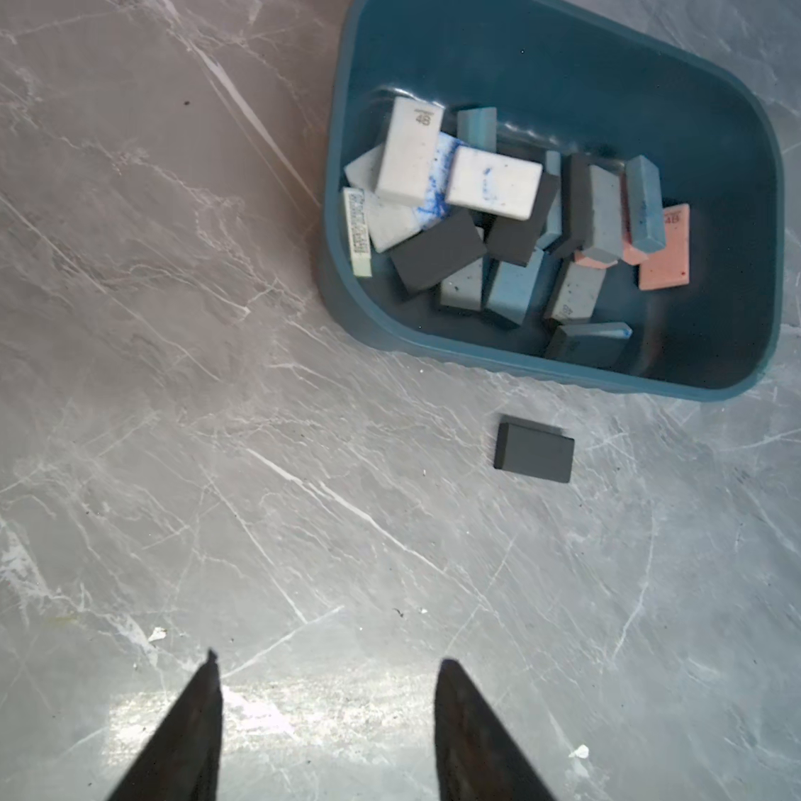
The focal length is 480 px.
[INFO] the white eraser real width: 2.5 cm
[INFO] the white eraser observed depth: 23.3 cm
